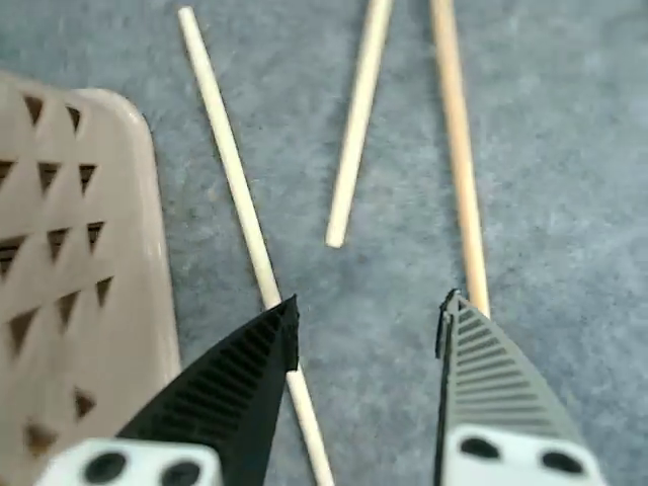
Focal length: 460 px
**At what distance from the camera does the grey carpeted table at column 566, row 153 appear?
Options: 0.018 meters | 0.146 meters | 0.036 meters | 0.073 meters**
0.146 meters

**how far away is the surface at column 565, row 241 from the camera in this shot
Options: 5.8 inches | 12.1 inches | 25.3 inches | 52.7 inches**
5.8 inches

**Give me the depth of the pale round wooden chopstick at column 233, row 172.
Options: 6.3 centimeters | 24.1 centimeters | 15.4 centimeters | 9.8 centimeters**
15.4 centimeters

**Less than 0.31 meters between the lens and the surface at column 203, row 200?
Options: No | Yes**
Yes

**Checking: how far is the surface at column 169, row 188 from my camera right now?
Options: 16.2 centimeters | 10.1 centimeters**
16.2 centimeters

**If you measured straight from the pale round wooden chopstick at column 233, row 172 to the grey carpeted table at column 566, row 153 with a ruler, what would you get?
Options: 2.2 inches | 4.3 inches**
4.3 inches

